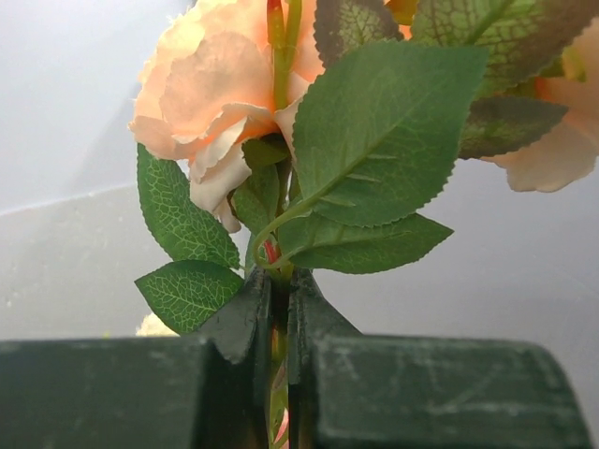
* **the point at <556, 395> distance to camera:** 3.1 cm.
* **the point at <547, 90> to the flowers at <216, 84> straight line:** 6.9 cm.
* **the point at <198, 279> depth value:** 12.3 cm.
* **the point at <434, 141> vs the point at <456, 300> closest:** The point at <434, 141>.
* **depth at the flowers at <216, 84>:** 8.5 cm.
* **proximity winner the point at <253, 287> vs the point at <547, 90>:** The point at <547, 90>.
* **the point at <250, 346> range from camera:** 7.4 cm.
